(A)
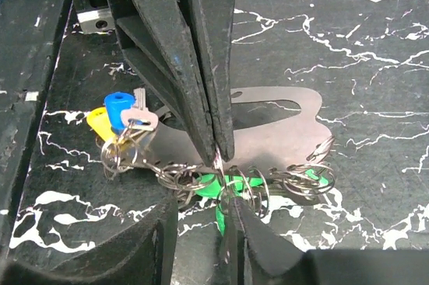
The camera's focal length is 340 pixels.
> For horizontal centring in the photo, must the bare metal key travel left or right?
right
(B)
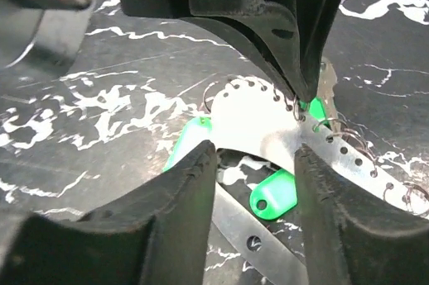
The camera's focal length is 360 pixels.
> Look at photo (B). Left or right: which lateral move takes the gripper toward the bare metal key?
right
